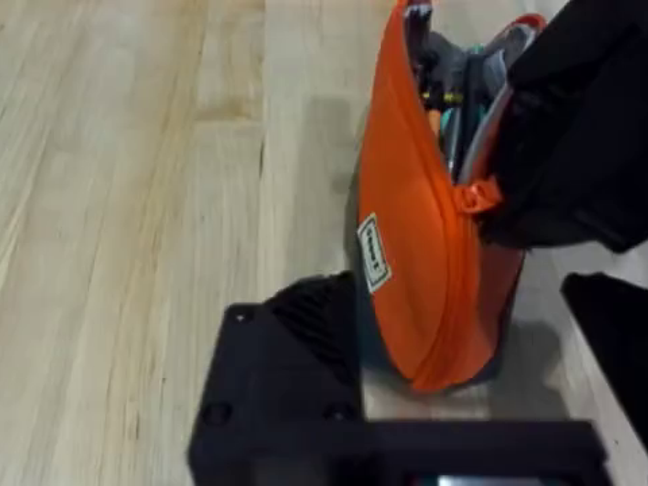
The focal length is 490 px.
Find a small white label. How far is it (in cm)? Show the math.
Pixel: (375, 267)
Edges: (365, 221), (381, 285)
Apparent size = sqrt((381 - 365)^2 + (285 - 221)^2) = 66 px
True size: about 3.6 cm
Distance = focal length * true size / apparent size = 490 * 3.6 / 66 = 26.7 cm
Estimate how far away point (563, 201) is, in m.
0.15
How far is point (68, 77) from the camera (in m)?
0.35
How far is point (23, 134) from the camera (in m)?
0.32
